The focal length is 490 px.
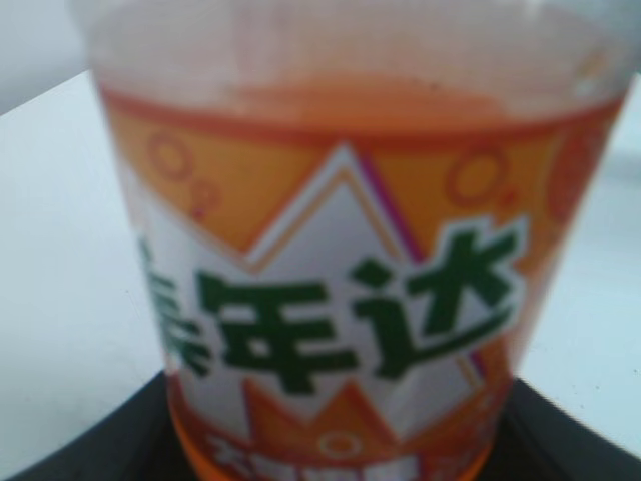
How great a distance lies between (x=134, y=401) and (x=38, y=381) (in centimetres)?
14.2

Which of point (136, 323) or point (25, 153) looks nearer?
point (136, 323)

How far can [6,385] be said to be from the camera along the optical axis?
0.197 m

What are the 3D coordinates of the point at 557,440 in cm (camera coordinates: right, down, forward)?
(3.6, 3.3, 7.5)

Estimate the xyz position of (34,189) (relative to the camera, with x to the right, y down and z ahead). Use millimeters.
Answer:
(-177, -21, 307)

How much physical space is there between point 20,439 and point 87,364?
35mm

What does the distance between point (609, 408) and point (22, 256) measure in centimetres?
28.2

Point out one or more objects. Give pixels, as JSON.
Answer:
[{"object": "label", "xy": [341, 312]}]

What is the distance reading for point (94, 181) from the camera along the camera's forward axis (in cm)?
31.7

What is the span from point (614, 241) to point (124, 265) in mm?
270

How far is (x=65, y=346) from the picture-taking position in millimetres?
213

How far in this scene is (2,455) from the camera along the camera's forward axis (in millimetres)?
174

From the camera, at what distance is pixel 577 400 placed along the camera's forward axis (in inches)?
7.83

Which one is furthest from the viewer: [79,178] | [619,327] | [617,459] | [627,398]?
[79,178]

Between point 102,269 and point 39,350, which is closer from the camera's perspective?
point 39,350

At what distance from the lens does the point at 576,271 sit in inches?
10.29

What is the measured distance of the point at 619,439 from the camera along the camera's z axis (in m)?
0.186

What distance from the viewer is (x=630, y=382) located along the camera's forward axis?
0.206 metres
